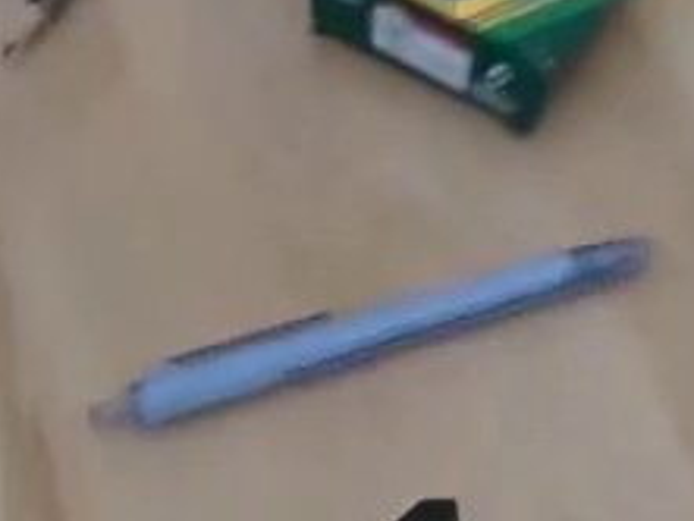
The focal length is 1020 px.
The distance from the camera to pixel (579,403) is 24 centimeters.
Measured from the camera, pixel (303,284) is 26 centimeters away.
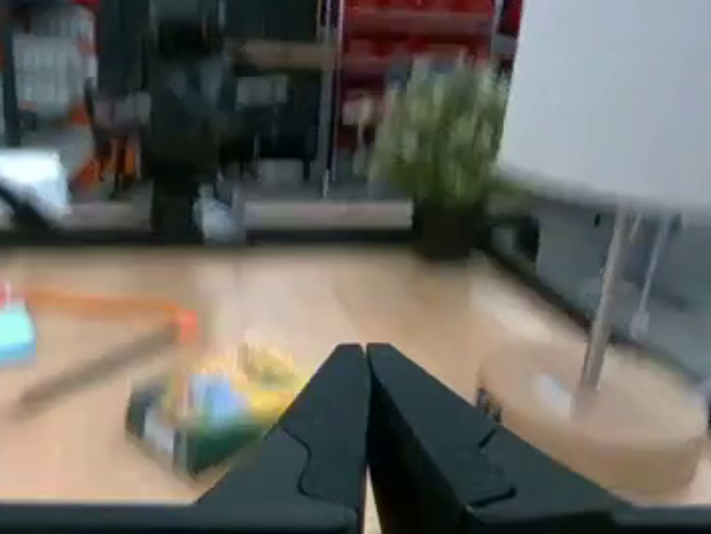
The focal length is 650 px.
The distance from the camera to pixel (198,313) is 58 centimeters.
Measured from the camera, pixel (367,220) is 82 centimeters away.
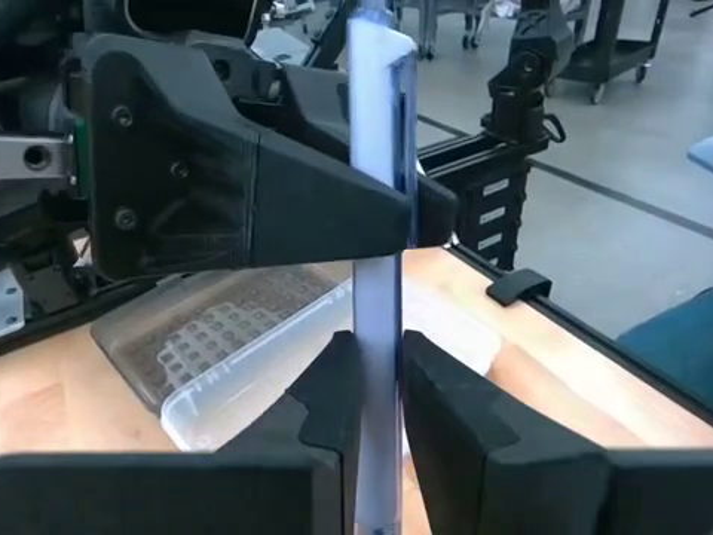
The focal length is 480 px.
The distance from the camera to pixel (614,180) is 229 centimeters.
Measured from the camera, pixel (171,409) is 31 centimeters away.
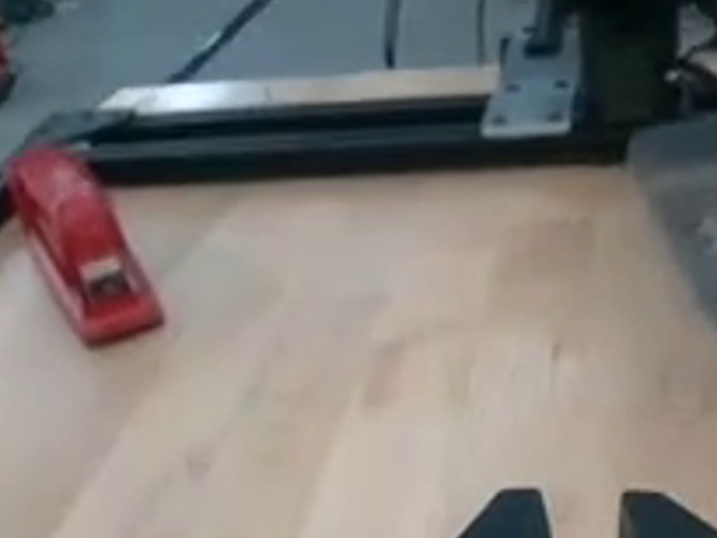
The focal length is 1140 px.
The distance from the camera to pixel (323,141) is 67 centimeters.
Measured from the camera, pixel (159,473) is 44 centimeters away.
